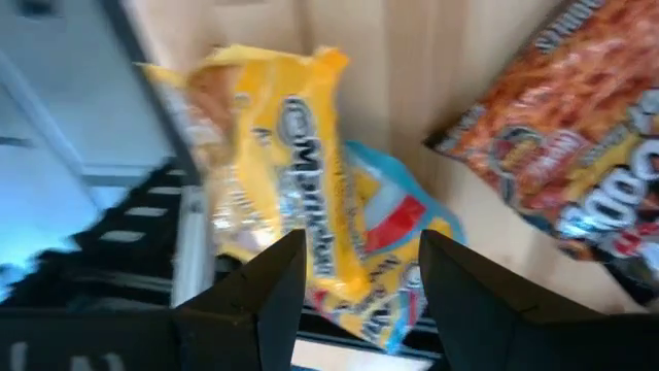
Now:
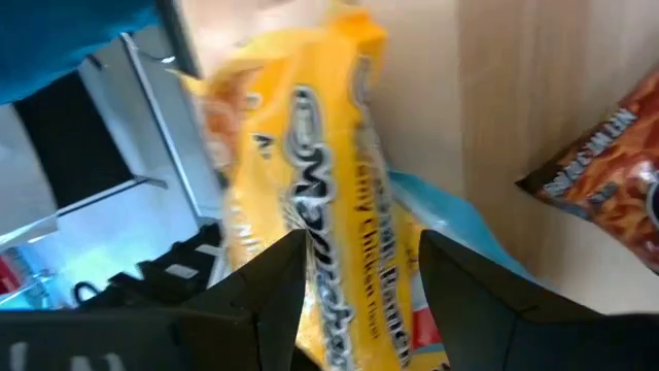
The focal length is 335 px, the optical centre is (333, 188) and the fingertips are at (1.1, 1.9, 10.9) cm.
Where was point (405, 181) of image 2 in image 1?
[352, 146]
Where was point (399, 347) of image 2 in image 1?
[359, 255]
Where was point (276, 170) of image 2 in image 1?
[274, 153]
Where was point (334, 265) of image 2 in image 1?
[322, 211]
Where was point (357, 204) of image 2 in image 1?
[335, 171]
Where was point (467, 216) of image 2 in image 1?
[395, 166]
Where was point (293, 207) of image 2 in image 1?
[291, 178]
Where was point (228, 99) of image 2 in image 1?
[207, 92]
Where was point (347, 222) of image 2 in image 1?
[330, 183]
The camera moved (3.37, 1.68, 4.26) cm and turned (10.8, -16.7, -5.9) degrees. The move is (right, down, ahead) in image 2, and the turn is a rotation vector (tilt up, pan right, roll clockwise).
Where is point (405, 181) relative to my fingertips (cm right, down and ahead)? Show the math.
In image 1: (352, 146)
Lens distortion: small
Corrected for the turn = (352, 146) rotated by (-10.8, 16.7, 5.9) degrees = (456, 217)
Shift in x = 456 - 405 = 51 px
Pixels from centre = 456 - 333 = 123 px
Depth = (focal length · move right - pixels from centre · move ahead) / shift = (335 · 3.37 - 123 · 4.26) / 51 = (1128.95 - 523.98) / 51 = 604.97 / 51 = 11.9 cm
Right of the camera = (x - centre x) · depth / focal length = (405 - 333) · 11.9 / 335 = 2.6 cm
Down from the camera = (y - centre y) · depth / focal length = (181 - 188) · 11.9 / 335 = -0.2 cm
Offset = (right, down, depth) - fingertips = (2.6, -0.2, 11.9) - (1.1, 1.9, 10.9) = (1.5, -2.1, 1.0) cm
Between the fingers? no
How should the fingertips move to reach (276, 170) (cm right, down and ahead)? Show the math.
In image 1: (274, 153)
Lens distortion: small
Corrected for the turn = (274, 153) rotated by (-10.8, 16.7, 5.9) degrees = (373, 216)
Shift in x = 373 - 276 = 97 px
Pixels from centre = 373 - 333 = 40 px
Depth = (focal length · move right - pixels from centre · move ahead) / shift = (335 · 3.37 - 40 · 4.26) / 97 = (1128.95 - 170.4) / 97 = 958.55 / 97 = 9.9 cm
Right of the camera = (x - centre x) · depth / focal length = (276 - 333) · 9.9 / 335 = -1.7 cm
Down from the camera = (y - centre y) · depth / focal length = (170 - 188) · 9.9 / 335 = -0.5 cm
Offset = (right, down, depth) - fingertips = (-1.7, -0.5, 9.9) - (1.1, 1.9, 10.9) = (-2.8, -2.4, -1.0) cm
Between the fingers? no
